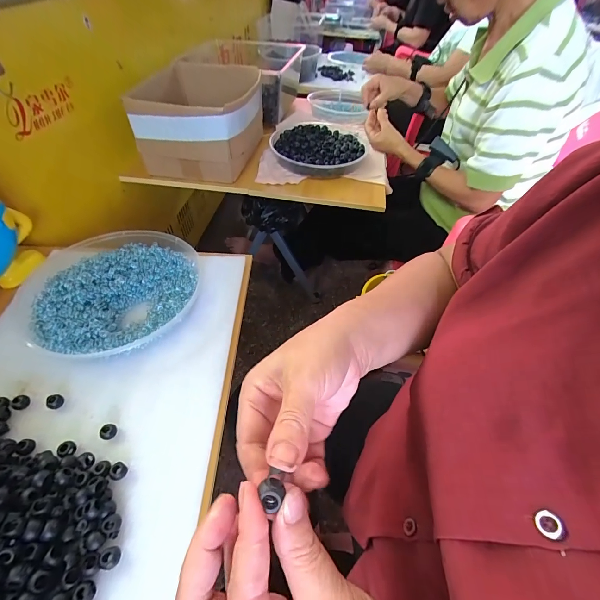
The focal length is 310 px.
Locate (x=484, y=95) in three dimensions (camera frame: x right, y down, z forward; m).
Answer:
(0.468, -0.518, 0.783)

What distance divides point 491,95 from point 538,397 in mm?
858

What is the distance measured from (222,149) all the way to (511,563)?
76.2cm

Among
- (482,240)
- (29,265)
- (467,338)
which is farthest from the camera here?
(29,265)

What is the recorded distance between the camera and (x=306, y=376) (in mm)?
199

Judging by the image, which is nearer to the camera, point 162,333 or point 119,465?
point 119,465

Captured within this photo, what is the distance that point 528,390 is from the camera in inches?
7.54

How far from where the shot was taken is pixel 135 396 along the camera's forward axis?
368 mm

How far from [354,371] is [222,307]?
0.884ft

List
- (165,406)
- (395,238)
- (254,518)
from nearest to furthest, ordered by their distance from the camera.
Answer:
(254,518), (165,406), (395,238)

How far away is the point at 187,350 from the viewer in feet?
1.340

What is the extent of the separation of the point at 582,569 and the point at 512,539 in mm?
28

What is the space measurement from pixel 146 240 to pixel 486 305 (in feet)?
1.689

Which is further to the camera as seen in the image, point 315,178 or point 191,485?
point 315,178

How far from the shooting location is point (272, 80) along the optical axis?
3.814 feet

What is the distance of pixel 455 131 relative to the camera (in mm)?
818

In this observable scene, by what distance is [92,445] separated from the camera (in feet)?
1.088

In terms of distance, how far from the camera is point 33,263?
52.4 cm

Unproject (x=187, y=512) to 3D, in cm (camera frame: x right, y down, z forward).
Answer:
(-11.2, 21.2, 30.9)

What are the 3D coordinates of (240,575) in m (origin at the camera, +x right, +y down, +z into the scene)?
(-0.027, 0.125, 0.140)

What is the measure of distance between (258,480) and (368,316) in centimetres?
14.5

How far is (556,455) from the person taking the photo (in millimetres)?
169

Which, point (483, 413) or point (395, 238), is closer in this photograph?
point (483, 413)
